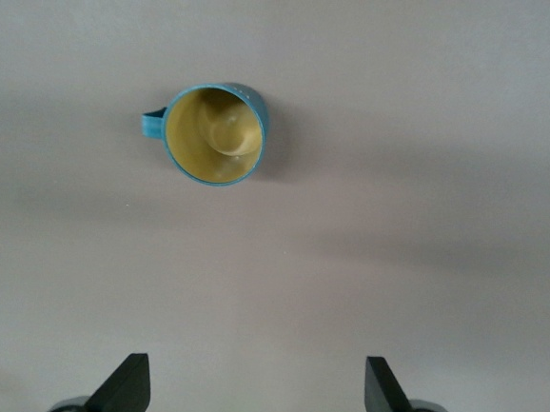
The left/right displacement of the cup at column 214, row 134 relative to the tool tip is 6.1 centimetres to the left.
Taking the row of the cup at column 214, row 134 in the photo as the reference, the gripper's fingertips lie below it.
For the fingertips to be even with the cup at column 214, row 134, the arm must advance 24.3 centimetres.
